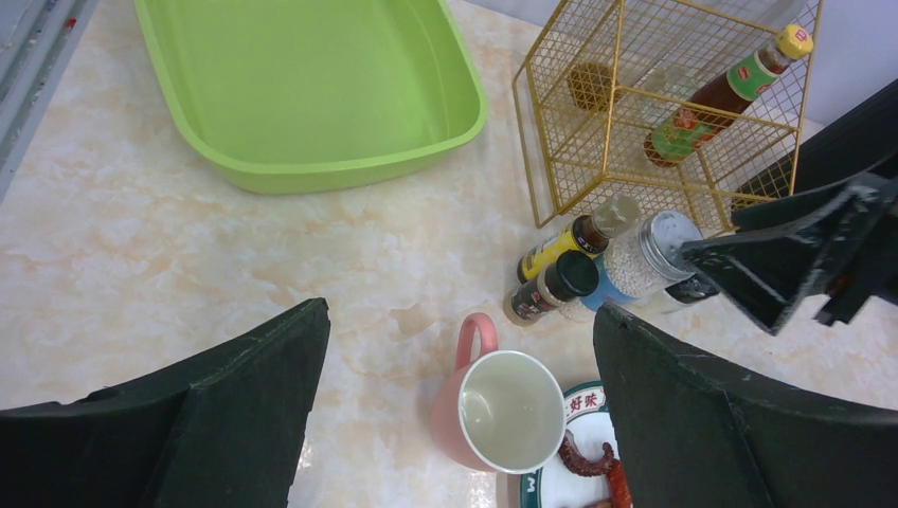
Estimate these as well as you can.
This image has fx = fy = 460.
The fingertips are 26.2 centimetres off the work surface.
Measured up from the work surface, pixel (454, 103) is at 4.4 centimetres.
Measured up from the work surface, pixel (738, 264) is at 20.9 centimetres.
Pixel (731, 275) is 20.1 centimetres above the work surface.
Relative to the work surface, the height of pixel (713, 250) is 20.0 centimetres.
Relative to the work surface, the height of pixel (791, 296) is 22.7 centimetres.
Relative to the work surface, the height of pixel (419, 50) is 2.7 centimetres.
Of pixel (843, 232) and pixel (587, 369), pixel (587, 369) is lower.
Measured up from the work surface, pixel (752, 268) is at 21.5 centimetres.
